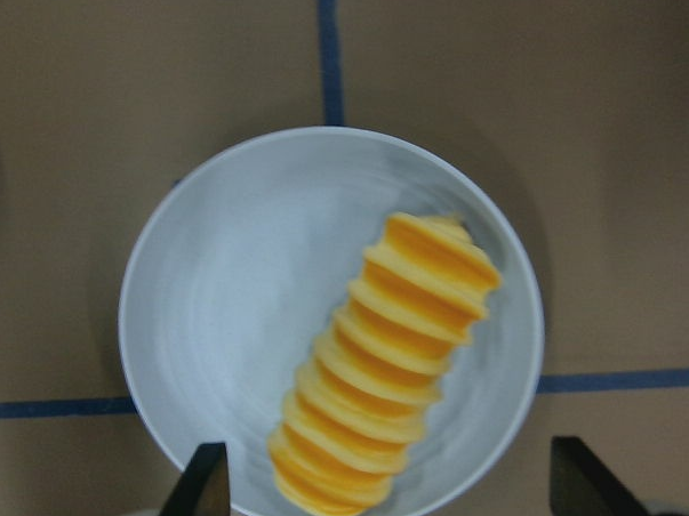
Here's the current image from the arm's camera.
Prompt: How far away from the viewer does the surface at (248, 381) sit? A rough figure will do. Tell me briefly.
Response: Roughly 28 centimeters.

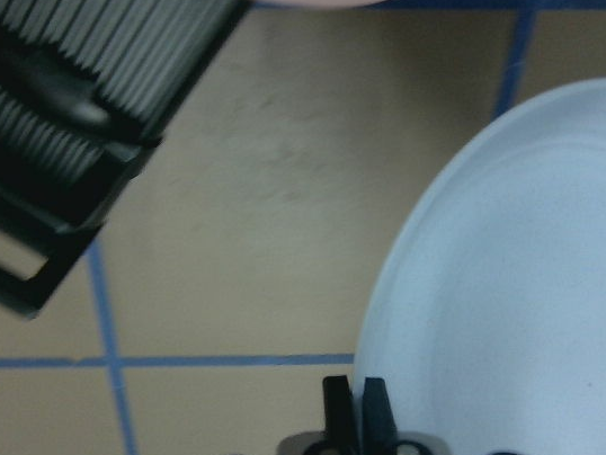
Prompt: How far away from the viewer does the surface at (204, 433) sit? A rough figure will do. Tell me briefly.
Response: Roughly 43 centimeters.

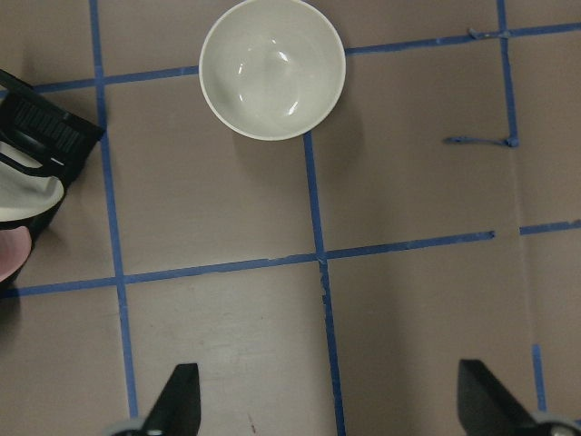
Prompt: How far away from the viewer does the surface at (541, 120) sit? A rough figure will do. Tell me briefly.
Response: Roughly 47 centimeters.

